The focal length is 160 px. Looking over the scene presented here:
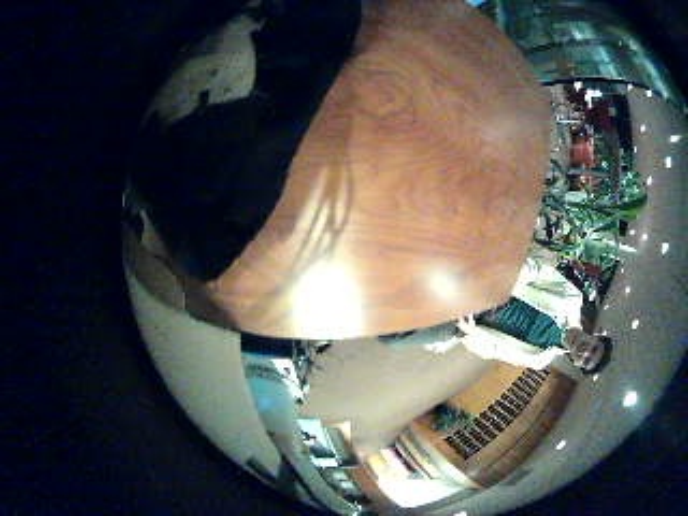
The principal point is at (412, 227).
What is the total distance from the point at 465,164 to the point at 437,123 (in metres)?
0.060

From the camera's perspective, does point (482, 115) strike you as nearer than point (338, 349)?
Yes

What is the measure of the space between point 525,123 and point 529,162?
0.080m

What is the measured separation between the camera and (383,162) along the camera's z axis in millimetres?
137

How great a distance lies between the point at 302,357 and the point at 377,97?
2.858 feet

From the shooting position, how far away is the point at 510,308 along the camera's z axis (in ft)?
2.074

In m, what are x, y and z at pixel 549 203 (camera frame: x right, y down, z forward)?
(0.567, -0.100, 0.538)

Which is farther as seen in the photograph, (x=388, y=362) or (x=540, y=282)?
(x=388, y=362)

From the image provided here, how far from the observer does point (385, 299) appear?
6.74 inches

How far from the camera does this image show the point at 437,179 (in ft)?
0.555

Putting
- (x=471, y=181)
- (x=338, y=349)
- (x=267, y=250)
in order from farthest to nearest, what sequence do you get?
(x=338, y=349), (x=471, y=181), (x=267, y=250)

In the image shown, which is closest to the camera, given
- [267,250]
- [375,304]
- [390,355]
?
[267,250]

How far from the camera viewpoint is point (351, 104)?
10.9cm

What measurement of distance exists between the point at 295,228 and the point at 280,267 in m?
0.038

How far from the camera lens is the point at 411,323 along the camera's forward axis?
0.660 ft

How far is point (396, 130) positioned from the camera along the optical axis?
0.441 ft

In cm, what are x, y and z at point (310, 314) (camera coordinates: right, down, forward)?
(-10.1, 8.7, 13.1)

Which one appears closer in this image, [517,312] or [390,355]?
[517,312]

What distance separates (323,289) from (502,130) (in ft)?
1.035

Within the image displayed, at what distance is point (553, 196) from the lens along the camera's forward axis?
53.4 centimetres

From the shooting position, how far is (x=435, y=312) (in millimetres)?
220

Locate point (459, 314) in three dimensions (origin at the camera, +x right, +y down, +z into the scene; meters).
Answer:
(0.081, 0.153, 0.255)

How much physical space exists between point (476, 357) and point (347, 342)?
2.748 m
